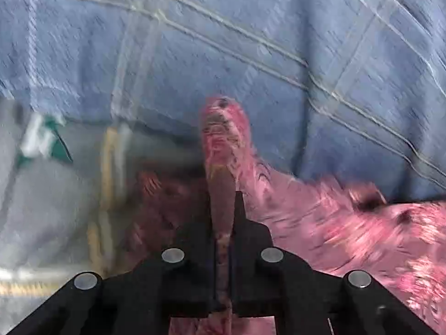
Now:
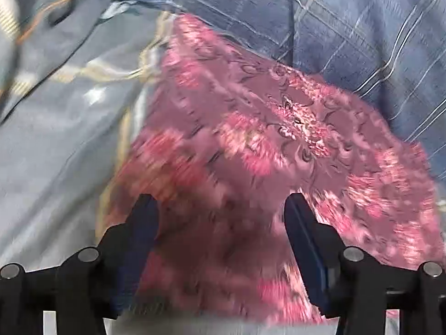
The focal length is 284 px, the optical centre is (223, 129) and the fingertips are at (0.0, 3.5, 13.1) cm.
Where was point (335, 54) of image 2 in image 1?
[358, 158]
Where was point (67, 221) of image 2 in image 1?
out of view
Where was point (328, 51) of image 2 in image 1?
[350, 158]
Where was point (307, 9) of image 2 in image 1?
[329, 115]
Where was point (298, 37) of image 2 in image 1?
[311, 150]
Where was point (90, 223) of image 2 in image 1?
out of view
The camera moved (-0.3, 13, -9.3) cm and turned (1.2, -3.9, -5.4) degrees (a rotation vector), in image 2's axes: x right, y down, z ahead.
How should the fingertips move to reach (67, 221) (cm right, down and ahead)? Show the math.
Same point in image 1: out of view, so can't triangulate
Depth ≈ 14.3 cm
Right of the camera ≈ -9.2 cm
Down from the camera ≈ 5.4 cm
Offset = (right, down, depth) - fingertips = (-9.2, 5.4, 14.3) - (0.0, 3.5, 13.1) = (-9.2, 1.9, 1.2) cm
Between the fingers? no
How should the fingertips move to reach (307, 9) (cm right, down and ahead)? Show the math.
Same point in image 1: (329, 115)
Lens distortion: too large to triangulate
Depth ≈ 27.8 cm
Right of the camera ≈ 9.0 cm
Down from the camera ≈ -12.9 cm
Offset = (right, down, depth) - fingertips = (9.0, -12.9, 27.8) - (0.0, 3.5, 13.1) = (9.0, -16.4, 14.7) cm
Between the fingers? no
